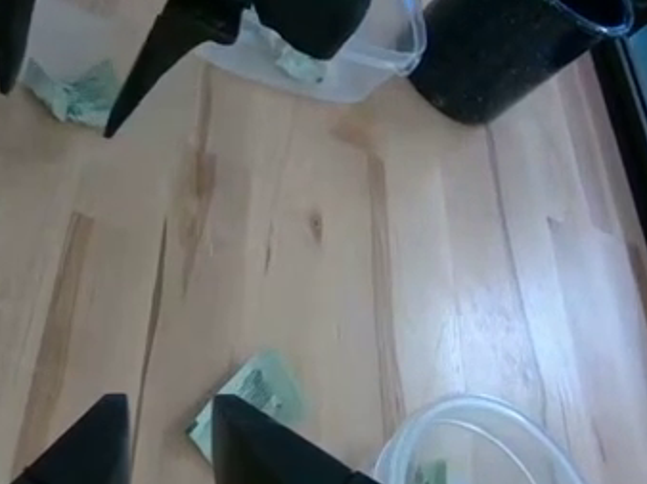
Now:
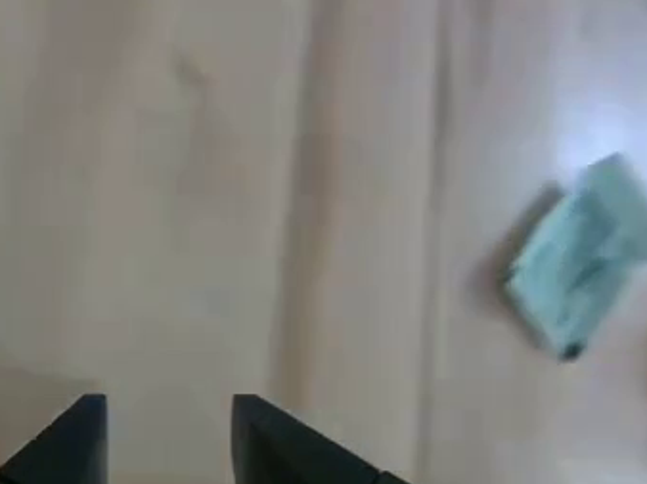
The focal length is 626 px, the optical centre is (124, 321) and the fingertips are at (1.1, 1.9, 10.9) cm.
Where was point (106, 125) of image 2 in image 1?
out of view
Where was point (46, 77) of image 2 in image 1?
out of view
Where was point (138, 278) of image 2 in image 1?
out of view
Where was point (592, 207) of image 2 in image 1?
[257, 381]
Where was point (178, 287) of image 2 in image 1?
out of view
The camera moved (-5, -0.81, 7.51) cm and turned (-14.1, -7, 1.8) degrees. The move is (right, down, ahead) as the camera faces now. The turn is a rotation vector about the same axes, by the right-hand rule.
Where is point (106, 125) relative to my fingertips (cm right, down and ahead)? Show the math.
In image 1: out of view, so can't triangulate
Depth ~ 15.8 cm
Right of the camera = (x - centre x) * depth / focal length = (106 - 124) * 15.8 / 626 = -0.5 cm
Down from the camera = (y - centre y) * depth / focal length = (125 - 321) * 15.8 / 626 = -4.9 cm
Offset = (right, down, depth) - fingertips = (-0.5, -4.9, 15.8) - (1.1, 1.9, 10.9) = (-1.6, -6.8, 4.9) cm
Would the fingertips close on that exact spot? no
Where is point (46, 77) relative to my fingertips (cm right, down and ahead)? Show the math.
In image 1: out of view, so can't triangulate
Depth ~ 15.7 cm
Right of the camera = (x - centre x) * depth / focal length = (46 - 124) * 15.7 / 626 = -2.0 cm
Down from the camera = (y - centre y) * depth / focal length = (77 - 321) * 15.7 / 626 = -6.1 cm
Offset = (right, down, depth) - fingertips = (-2.0, -6.1, 15.7) - (1.1, 1.9, 10.9) = (-3.1, -8.0, 4.8) cm
Would the fingertips close on that exact spot? no
